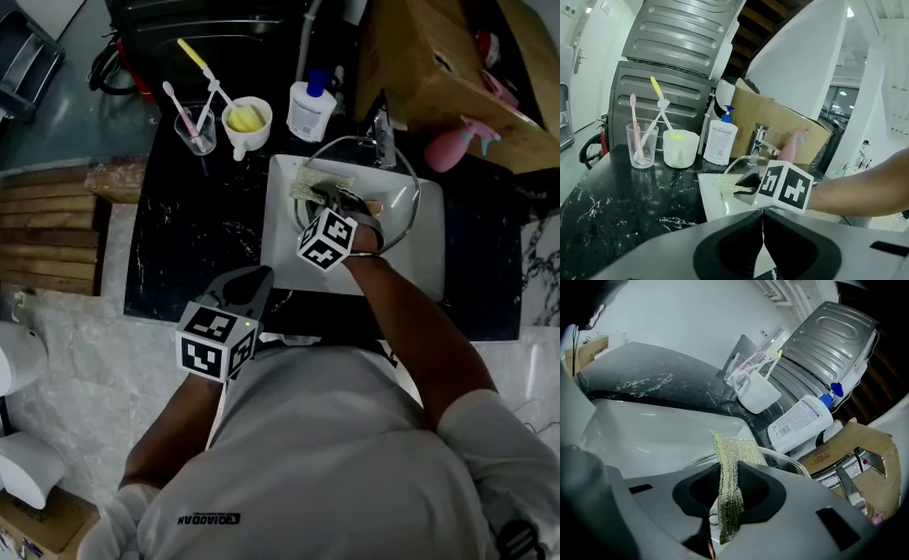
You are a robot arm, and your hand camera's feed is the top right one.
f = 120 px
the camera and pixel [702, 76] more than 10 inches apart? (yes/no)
Yes
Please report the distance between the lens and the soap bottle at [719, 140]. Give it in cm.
40.1
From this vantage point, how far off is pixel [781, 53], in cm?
142.0
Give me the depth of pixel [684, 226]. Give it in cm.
17.2
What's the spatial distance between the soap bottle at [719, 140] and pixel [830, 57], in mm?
1199
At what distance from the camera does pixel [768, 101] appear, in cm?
51.7
